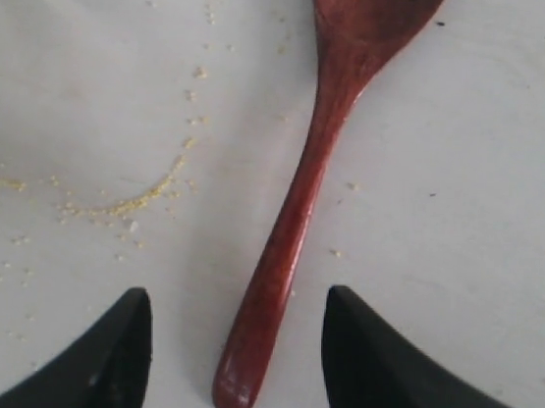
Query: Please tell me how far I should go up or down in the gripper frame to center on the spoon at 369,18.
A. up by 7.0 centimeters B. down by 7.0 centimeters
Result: A
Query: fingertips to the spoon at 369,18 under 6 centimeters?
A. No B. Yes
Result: A
